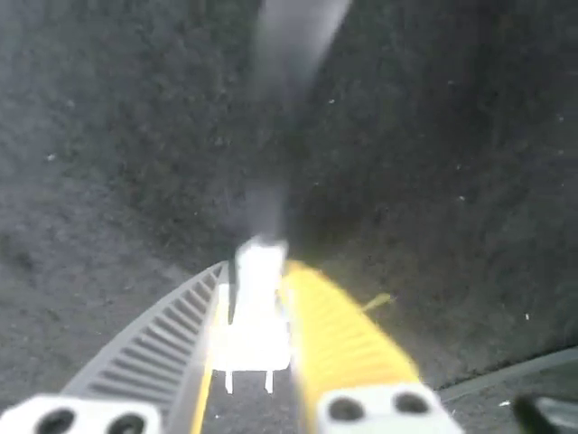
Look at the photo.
Prompt: how far the point at (511, 252) from the point at (368, 252)
[inches]
Response: ~1.7 in

Prompt: Which is the more faraway one, the point at (177, 21) or the point at (511, 252)?
Response: the point at (511, 252)

Prompt: How far is it from the white two-prong plug at pixel (256, 329) over to the point at (173, 202), in inches?
Response: ~1.6 in

Prompt: Checking: how far is the white two-prong plug at pixel (256, 329) from my camera right now, in inches?
Response: ~4.5 in

Prompt: For this image, determine the depth of the point at (282, 291). [inches]
Response: ~4.5 in

Prompt: Camera-to-point at (568, 220) range, in inches?
Response: ~4.5 in

Prompt: The point at (173, 202): more than 8 in from the lens or not?
Response: no

Prompt: What is the depth value of the point at (475, 202), in inches?
Response: ~4.4 in

